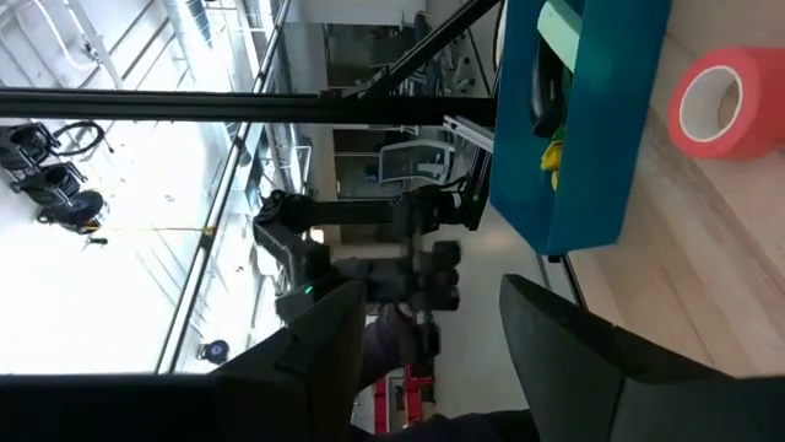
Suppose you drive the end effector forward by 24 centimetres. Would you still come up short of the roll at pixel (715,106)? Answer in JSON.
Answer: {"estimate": false}
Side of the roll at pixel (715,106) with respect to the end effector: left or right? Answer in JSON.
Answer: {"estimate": "right"}
